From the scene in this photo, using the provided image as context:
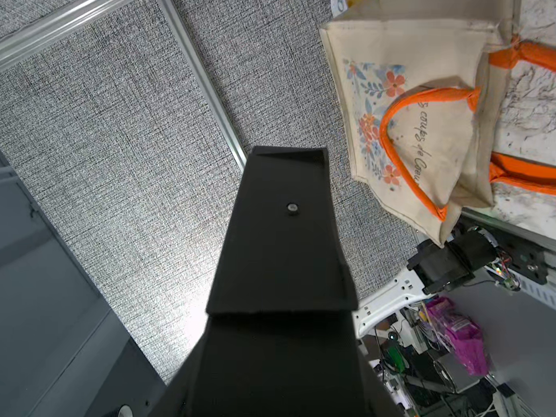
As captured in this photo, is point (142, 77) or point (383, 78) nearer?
point (383, 78)

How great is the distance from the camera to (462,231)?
1.913ft

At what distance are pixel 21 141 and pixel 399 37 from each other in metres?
0.888

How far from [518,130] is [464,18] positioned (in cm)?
17.0

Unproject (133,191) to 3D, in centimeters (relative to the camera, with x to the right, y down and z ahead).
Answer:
(-40.3, -4.5, 74.5)

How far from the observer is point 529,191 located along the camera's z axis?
39.1 cm

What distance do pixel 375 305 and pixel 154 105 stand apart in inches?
27.19

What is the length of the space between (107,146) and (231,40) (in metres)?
0.417

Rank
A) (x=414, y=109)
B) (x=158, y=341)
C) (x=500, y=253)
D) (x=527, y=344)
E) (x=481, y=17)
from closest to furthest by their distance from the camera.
(x=481, y=17) < (x=414, y=109) < (x=500, y=253) < (x=527, y=344) < (x=158, y=341)

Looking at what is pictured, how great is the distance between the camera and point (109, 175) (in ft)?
2.381

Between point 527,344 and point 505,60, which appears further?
point 527,344

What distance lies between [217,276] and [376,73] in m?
0.447

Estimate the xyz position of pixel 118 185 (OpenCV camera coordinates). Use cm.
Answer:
(-43.9, -5.9, 73.7)

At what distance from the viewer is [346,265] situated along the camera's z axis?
0.077 metres

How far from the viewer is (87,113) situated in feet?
2.216

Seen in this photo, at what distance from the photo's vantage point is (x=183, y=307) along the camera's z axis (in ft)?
2.854

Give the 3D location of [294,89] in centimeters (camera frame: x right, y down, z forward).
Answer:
(4.4, -29.9, 70.7)

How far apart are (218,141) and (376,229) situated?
1.790 feet

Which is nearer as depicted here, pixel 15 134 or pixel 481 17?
pixel 481 17

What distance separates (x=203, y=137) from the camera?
2.367 ft

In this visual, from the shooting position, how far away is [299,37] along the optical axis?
0.668m

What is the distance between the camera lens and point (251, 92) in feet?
2.295

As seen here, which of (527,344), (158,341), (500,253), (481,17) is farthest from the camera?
(158,341)
